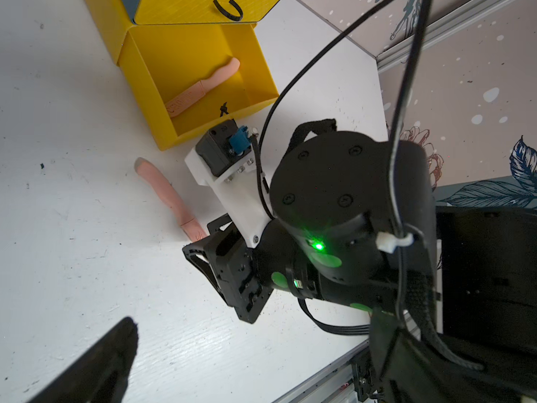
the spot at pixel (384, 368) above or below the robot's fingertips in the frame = below
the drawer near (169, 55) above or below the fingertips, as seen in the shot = above
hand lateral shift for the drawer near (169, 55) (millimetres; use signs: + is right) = -116
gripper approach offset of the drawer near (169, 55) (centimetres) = 31.3
